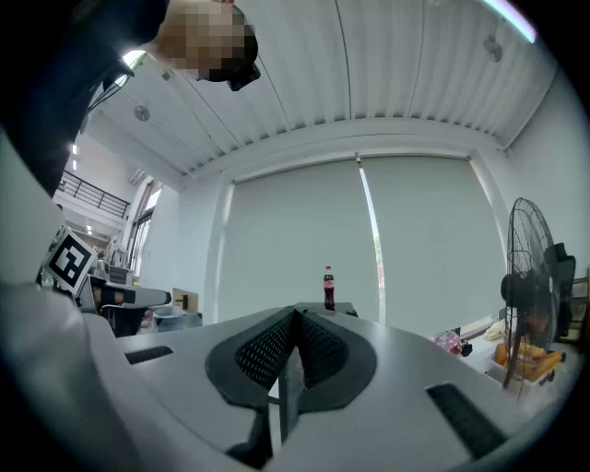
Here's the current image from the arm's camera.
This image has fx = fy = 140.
> Tell me how far it is between the bottle at (x=328, y=288) and point (x=270, y=299).
Options: 116.9 cm | 46.6 cm | 185.1 cm | 73.8 cm
73.8 cm
> farther from camera: point (x=216, y=185) than the bottle at (x=328, y=288)?
Options: No | Yes
Yes
> How far away does point (x=362, y=286) sit from the point where this was shot?
Options: 106.1 cm | 65.7 cm
106.1 cm
> Which is the more distant of point (x=270, y=299) and point (x=351, y=289)?
Options: point (x=270, y=299) | point (x=351, y=289)
point (x=270, y=299)
